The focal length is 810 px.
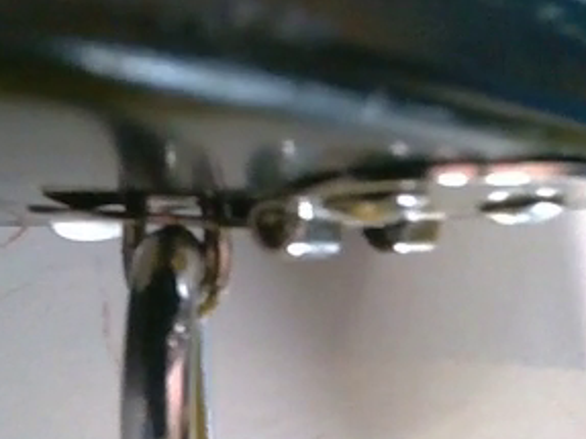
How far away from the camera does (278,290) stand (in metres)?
0.15

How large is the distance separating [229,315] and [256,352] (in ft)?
0.03

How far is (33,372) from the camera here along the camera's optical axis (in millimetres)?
110

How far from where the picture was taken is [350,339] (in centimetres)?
17.1

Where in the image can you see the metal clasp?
(348, 207)

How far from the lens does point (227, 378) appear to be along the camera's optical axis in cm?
14.2

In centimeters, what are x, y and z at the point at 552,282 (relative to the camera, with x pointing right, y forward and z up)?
(7.8, 25.7, -2.0)

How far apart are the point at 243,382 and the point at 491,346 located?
0.10m

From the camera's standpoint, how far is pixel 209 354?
138 millimetres

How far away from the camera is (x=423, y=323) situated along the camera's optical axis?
0.20m

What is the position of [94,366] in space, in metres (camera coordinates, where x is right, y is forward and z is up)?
(-0.030, 0.119, -0.022)

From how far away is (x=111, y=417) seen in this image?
12.0 cm

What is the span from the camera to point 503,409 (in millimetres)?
227
